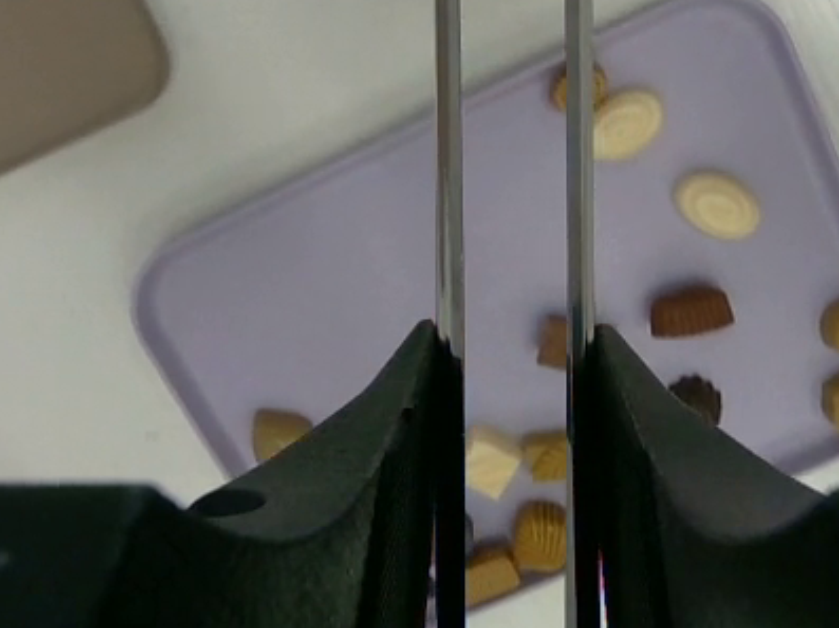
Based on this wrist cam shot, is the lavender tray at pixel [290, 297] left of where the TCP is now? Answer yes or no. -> Yes.
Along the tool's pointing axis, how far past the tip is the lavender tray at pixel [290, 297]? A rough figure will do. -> Around 5 inches forward.
